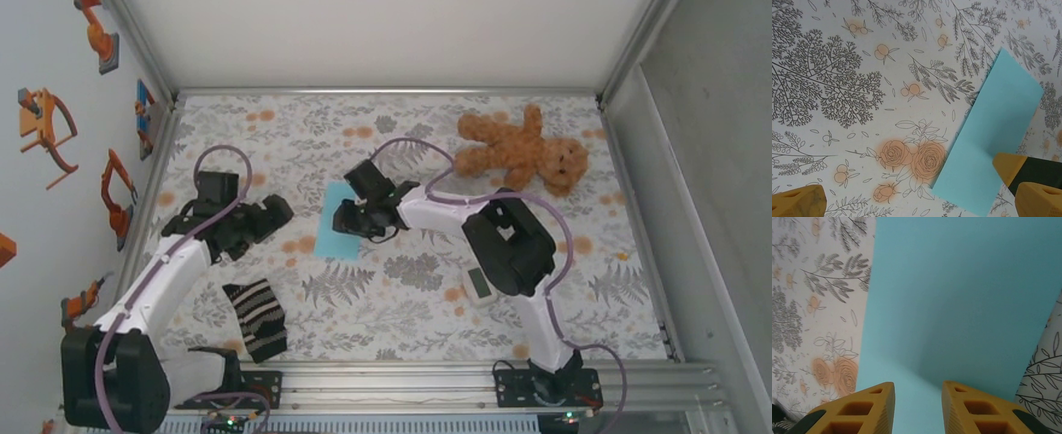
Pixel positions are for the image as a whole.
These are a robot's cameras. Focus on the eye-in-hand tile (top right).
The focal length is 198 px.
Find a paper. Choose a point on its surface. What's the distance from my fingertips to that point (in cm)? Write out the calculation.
Where the fingertips would meet: at (920, 193), depth ≈ 9.3 cm
Paper: at (990, 144), depth ≈ 25.0 cm
Ahead = object depth - fingertip depth = 25.0 - 9.3 = 15.7 cm
Right of the fingertips ≈ 9.3 cm
Down from the fingertips ≈ -0.3 cm
Total distance = √(ahead² + right² + down²) = √(15.7² + 9.3² + (-0.3)²) = 18.3 cm
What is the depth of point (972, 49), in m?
0.228
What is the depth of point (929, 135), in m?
0.210
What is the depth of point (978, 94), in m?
0.237
